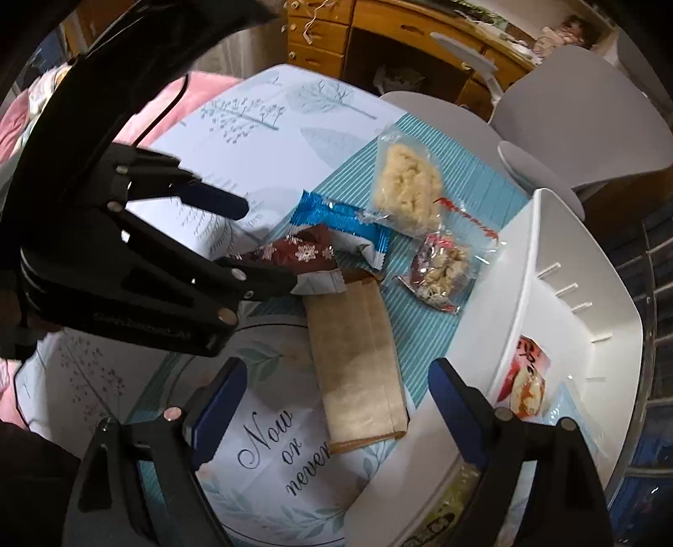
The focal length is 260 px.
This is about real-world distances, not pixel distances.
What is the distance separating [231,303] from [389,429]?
14.7 centimetres

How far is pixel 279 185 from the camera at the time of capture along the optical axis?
0.233m

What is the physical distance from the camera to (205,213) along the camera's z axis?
0.706ft

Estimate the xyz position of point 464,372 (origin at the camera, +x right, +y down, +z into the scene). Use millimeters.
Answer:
(82, 54, 148)

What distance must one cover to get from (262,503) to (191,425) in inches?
6.34

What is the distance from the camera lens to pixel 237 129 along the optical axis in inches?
9.91

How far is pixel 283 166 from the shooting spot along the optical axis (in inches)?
9.44

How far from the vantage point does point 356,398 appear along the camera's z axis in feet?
0.580

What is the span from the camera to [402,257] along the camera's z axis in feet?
0.737

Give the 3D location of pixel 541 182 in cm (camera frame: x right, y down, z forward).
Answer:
(30.0, -15.8, 26.6)

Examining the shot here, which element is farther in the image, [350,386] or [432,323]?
[432,323]

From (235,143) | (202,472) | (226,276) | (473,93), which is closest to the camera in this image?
(226,276)

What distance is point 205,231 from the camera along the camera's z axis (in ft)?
0.695

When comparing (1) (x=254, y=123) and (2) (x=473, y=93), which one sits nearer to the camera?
(1) (x=254, y=123)

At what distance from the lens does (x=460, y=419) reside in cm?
8.1

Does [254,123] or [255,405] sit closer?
[255,405]

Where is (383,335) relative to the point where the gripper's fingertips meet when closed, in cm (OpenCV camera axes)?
(3.2, -0.3, 5.6)

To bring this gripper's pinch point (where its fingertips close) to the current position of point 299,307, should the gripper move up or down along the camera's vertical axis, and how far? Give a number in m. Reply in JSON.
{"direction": "up", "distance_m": 0.023}

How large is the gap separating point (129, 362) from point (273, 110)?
330 millimetres

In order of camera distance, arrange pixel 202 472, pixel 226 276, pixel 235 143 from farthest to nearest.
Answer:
pixel 235 143 > pixel 202 472 > pixel 226 276

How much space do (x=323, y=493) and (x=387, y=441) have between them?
70 mm

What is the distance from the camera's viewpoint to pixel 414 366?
199 mm

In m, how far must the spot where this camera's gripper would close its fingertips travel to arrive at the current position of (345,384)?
0.059

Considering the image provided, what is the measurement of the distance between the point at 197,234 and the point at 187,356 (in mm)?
110

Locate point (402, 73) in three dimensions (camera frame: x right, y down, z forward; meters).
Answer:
(0.349, -1.173, 1.000)

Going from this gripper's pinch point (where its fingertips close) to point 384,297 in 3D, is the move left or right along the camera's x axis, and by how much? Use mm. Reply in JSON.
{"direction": "right", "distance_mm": 38}

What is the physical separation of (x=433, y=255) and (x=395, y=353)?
0.267 feet
